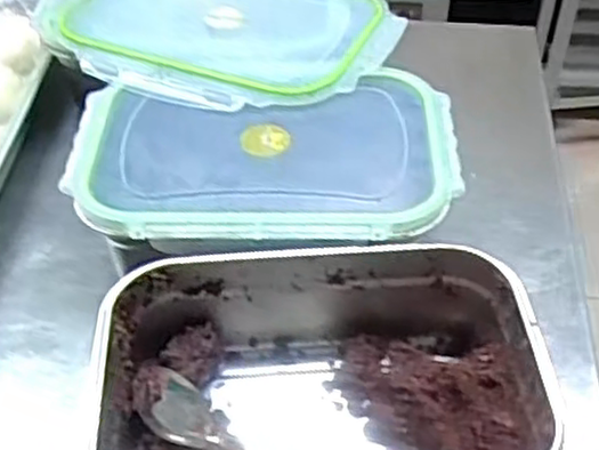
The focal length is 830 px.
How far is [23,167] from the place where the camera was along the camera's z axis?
801mm

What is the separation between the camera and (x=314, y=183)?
2.053 ft

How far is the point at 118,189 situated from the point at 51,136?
0.258m

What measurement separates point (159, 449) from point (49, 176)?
0.338 metres

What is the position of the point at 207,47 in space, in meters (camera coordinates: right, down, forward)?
(-0.084, -0.160, 0.761)

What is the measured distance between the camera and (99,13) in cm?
80.0

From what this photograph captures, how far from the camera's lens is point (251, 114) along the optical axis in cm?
67.4

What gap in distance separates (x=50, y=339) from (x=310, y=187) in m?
0.235

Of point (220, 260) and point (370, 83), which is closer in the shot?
point (220, 260)

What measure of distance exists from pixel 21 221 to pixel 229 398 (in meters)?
0.273

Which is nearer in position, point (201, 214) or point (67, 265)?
point (201, 214)

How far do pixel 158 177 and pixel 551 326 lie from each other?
0.322 meters

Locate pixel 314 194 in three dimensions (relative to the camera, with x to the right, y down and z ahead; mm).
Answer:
(11, -22, 617)

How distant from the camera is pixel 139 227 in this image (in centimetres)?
59.3

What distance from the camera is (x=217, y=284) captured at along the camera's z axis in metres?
0.595

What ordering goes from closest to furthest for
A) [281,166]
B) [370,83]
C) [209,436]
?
[209,436] → [281,166] → [370,83]

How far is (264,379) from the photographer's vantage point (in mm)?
597

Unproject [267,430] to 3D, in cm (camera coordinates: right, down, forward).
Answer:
(-2.3, 14.7, 58.7)

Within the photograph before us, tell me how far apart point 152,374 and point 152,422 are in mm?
32

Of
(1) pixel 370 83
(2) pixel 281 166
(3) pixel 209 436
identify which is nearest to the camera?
(3) pixel 209 436

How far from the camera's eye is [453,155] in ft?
2.100

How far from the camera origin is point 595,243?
178.2 cm

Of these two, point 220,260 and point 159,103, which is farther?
point 159,103
